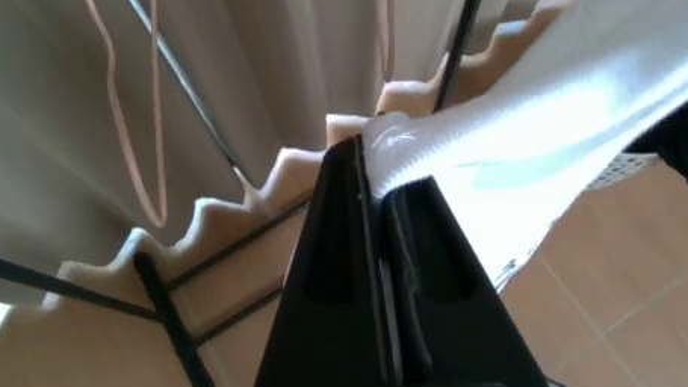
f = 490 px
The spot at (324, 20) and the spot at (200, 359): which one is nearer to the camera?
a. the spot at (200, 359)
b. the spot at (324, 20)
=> b. the spot at (324, 20)
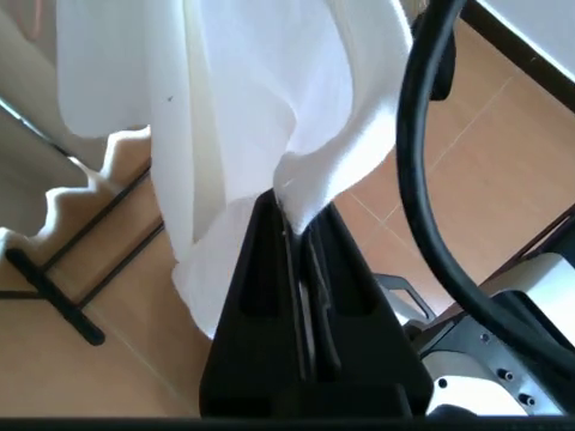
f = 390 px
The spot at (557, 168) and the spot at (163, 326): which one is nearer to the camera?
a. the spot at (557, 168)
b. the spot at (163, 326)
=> b. the spot at (163, 326)
